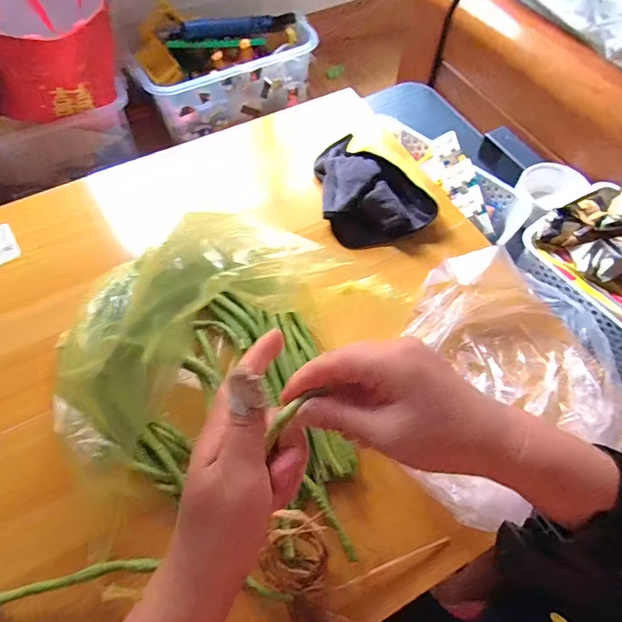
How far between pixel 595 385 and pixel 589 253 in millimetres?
237

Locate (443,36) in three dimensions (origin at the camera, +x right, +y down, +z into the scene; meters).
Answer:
(0.272, -0.564, 0.892)

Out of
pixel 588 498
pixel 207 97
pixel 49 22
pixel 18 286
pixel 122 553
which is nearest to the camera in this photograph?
pixel 588 498

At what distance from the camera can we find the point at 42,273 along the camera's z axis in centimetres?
54.6

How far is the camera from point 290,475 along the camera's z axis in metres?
0.270

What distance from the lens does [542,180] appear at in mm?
745

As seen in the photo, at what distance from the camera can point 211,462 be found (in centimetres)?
23.9

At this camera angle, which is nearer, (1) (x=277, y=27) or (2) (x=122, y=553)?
(2) (x=122, y=553)

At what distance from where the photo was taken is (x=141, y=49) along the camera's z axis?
1.185m

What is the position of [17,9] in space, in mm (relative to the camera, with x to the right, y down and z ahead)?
(-618, -636, 917)

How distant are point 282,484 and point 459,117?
0.914 meters

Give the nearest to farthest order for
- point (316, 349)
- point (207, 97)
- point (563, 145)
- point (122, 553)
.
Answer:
point (122, 553), point (316, 349), point (563, 145), point (207, 97)

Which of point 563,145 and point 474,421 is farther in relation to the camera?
point 563,145

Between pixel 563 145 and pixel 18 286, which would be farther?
pixel 563 145

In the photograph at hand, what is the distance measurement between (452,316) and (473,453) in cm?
21.0

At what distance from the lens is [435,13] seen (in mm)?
885

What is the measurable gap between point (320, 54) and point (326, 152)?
43.30 inches

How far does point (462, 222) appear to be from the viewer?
21.51 inches

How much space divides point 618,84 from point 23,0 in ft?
3.775

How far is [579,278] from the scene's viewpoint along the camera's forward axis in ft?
1.948

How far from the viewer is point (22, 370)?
0.493 metres

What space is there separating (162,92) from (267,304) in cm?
105.5

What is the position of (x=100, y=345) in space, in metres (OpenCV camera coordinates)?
(-0.194, 0.032, 0.400)
